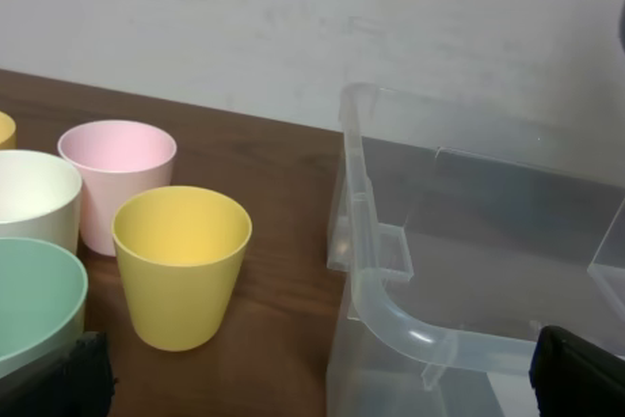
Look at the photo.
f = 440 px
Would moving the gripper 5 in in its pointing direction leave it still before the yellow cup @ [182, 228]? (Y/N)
Y
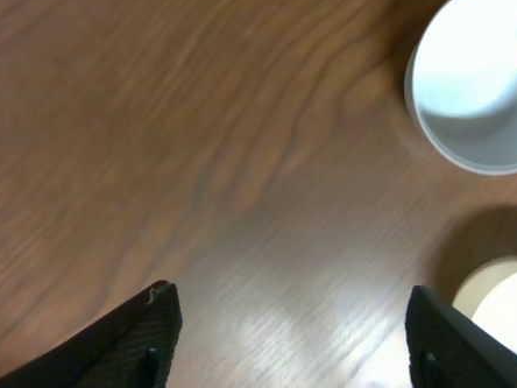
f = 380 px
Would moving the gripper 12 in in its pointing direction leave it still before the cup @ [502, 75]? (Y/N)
N
